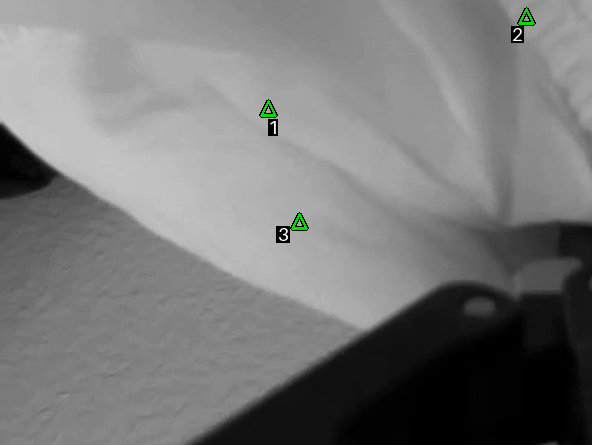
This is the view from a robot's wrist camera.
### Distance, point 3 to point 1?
Roughly 21 mm

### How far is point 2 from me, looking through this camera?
Roughly 136 mm

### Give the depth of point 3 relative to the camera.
Roughly 161 mm

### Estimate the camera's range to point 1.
Roughly 159 mm

